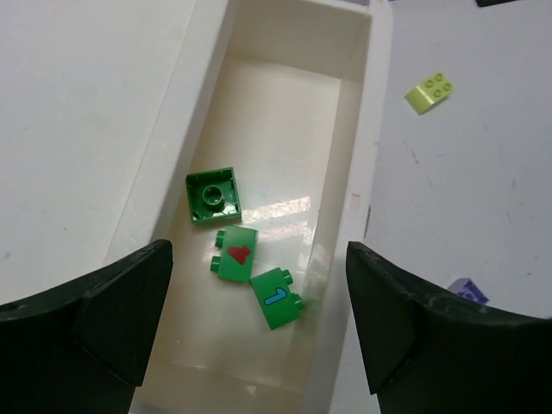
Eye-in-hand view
When pixel columns are numbered from the left, which object has the smaller column index, the dark green lego at column 236, row 241 or the purple lego at column 464, row 288? Return JSON. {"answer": "the dark green lego"}
Would it be incorrect to say the dark green lego at column 236, row 241 sits farther from the lens than the pale yellow-green lego at column 435, row 88? Return JSON. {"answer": "yes"}
Sweeping across the picture rightward, which of the purple lego at column 464, row 288 or the dark green lego at column 236, row 241 gets touched last? Return JSON. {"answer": "the purple lego"}
